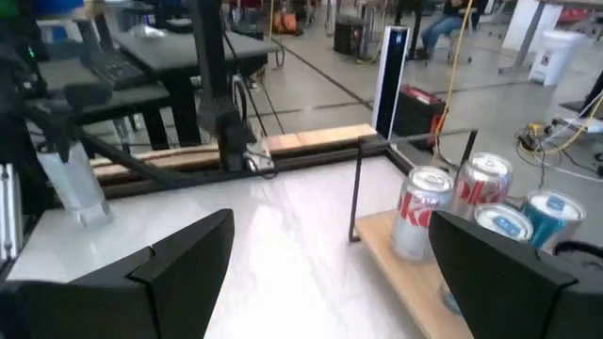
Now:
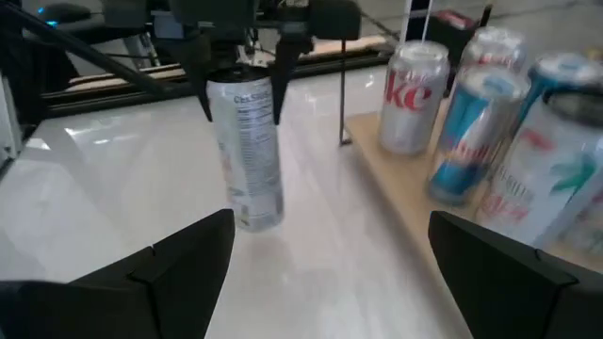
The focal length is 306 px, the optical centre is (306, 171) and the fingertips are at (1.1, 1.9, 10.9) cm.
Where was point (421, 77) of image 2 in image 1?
[434, 203]
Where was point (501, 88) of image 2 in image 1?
[510, 227]
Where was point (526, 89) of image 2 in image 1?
[529, 231]
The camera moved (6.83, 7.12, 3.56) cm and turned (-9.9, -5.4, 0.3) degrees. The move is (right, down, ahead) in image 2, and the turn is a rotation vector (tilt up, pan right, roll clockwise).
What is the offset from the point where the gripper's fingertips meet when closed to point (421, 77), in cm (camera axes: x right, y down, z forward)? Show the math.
Match in image 1: (434, 203)
Lens distortion: small
Corrected for the turn = (434, 203) rotated by (9.9, 5.4, -0.3) degrees = (469, 149)
Disparity in y = 149 - 77 = 72 px
Pixels from centre = 149 - 171 = -22 px
Depth = (focal length · move down - pixels from centre · move ahead) / disparity = (306 · 7.12 - (-22) · 3.56) / 72 = (2178.72 - (-78.32)) / 72 = 2257.04 / 72 = 31.3 cm
Right of the camera = (x - centre x) · depth / focal length = (421 - 306) · 31.3 / 306 = 11.8 cm
Down from the camera = (y - centre y) · depth / focal length = (77 - 171) · 31.3 / 306 = -9.6 cm
From the fingertips = (right, down, depth) - fingertips = (11.8, -9.6, 31.3) - (1.1, 1.9, 10.9) = (10.7, -11.5, 20.4) cm
Between the fingers? no
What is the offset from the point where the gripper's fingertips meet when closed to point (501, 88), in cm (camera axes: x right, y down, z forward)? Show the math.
Match in image 1: (510, 227)
Lens distortion: small
Corrected for the turn = (510, 227) rotated by (9.9, 5.4, -0.3) degrees = (551, 174)
Disparity in y = 174 - 88 = 86 px
Pixels from centre = 174 - 171 = 3 px
Depth = (focal length · move down - pixels from centre · move ahead) / disparity = (306 · 7.12 - 3 · 3.56) / 86 = (2178.72 - 10.68) / 86 = 2168.04 / 86 = 25.2 cm
Right of the camera ≈ 16.3 cm
Down from the camera ≈ -6.9 cm
From the fingertips = (right, down, depth) - fingertips = (16.3, -6.9, 25.2) - (1.1, 1.9, 10.9) = (15.2, -8.8, 14.3) cm
Between the fingers? no
